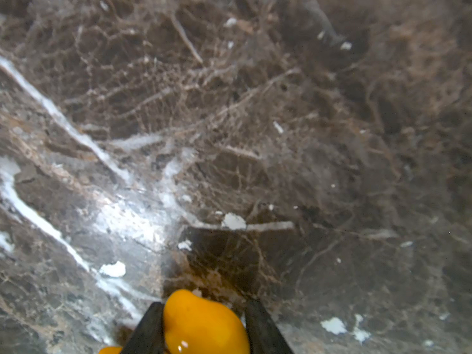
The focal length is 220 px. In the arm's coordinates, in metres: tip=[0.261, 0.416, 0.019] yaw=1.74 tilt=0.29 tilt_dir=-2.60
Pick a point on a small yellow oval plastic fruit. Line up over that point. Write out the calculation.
Small yellow oval plastic fruit: at (205, 336)
Spot straight below the gripper: (204, 312)
Error right in the image: about 0.002 m
Error up in the image: about 0.004 m
Image right, in the arm's axes = (cos(yaw), sin(yaw)) = (cos(1.74), sin(1.74)) = (-0.168, 0.986)
Image up, in the arm's axes = (-sin(yaw), cos(yaw)) = (-0.986, -0.168)
Move = error right * image right + error up * image up = 0.002 * (-0.168, 0.986) + 0.004 * (-0.986, -0.168) = (-0.004, 0.001) m
Goal = tip + move = (0.261, 0.416) + (-0.004, 0.001) = (0.257, 0.417) m
Length of the move = sqrt((-0.004)^2 + 0.001^2) = 0.004 m
Lined up already (within 0.02 m)? 0.004 < 0.02, so yes
